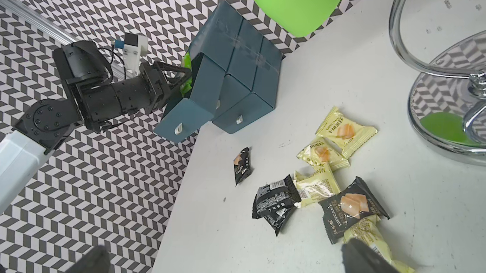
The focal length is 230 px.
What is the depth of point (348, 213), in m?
0.279
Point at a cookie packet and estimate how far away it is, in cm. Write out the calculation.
Pixel: (338, 129)
Opposite edges: (325, 118), (362, 144)
Apparent size = sqrt((362 - 325)**2 + (144 - 118)**2) = 45 px
Real size ~ 6.6 cm
Depth = focal length * real size / apparent size = 230 * 6.6 / 45 = 33.7 cm
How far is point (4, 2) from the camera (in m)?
0.792
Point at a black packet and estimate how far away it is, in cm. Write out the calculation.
Pixel: (356, 200)
Opposite edges: (323, 220), (374, 196)
Apparent size = sqrt((374 - 323)**2 + (220 - 196)**2) = 56 px
Real size ~ 6.6 cm
Depth = focal length * real size / apparent size = 230 * 6.6 / 56 = 27.1 cm
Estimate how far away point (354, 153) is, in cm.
33.4
